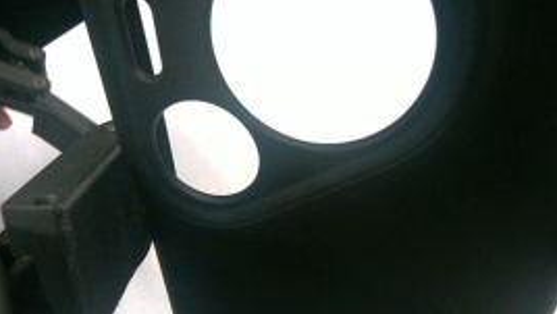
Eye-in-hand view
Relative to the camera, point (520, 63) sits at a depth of 62 millimetres.
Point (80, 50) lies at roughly 463 millimetres from the camera.
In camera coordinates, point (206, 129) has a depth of 342 millimetres.
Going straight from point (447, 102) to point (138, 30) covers 50 millimetres.
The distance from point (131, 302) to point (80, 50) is 291 millimetres.
